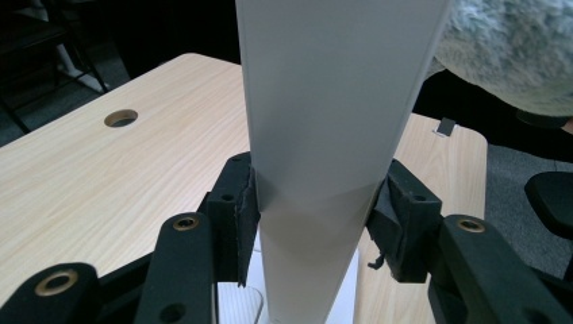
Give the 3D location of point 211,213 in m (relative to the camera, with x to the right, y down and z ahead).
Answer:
(-0.019, 0.013, 0.073)

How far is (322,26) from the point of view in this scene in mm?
57

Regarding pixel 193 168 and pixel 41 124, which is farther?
pixel 41 124

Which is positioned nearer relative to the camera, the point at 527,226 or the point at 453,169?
the point at 453,169

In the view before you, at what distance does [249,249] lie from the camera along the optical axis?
87 mm

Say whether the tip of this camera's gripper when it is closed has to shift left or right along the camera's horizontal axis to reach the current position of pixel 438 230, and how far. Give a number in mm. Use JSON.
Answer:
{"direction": "right", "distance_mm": 29}

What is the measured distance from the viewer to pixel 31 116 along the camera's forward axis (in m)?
1.441

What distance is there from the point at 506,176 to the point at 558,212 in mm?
1192

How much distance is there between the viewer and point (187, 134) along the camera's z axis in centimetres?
43.2

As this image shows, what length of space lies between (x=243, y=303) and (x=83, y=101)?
67.58 inches

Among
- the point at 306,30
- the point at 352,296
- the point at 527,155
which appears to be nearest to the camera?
the point at 306,30

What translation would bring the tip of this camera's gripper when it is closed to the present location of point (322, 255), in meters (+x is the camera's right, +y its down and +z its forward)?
(0.005, 0.031, 0.007)

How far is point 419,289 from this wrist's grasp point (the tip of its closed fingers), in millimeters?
228

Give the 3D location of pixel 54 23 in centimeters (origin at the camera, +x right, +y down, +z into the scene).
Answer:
(-103.8, -62.2, 130.3)

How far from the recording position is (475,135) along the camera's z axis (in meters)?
0.448

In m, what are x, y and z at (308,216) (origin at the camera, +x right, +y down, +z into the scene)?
(0.007, 0.018, 0.097)

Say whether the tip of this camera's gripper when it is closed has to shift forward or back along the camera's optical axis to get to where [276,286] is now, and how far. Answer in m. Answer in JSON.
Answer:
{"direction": "forward", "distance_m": 0.048}

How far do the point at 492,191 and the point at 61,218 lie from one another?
143.0 cm

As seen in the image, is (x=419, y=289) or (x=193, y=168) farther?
(x=193, y=168)

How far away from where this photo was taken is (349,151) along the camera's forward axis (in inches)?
3.05

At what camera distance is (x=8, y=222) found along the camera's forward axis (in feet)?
1.032

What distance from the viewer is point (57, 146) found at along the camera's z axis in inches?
15.95

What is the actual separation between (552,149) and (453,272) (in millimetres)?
1375

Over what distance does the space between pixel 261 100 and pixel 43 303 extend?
0.056 m

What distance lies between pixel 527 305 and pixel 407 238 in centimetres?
3.0

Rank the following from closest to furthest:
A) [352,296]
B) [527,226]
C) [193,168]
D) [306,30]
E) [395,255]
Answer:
[306,30], [395,255], [352,296], [193,168], [527,226]

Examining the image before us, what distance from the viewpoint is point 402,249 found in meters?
0.078
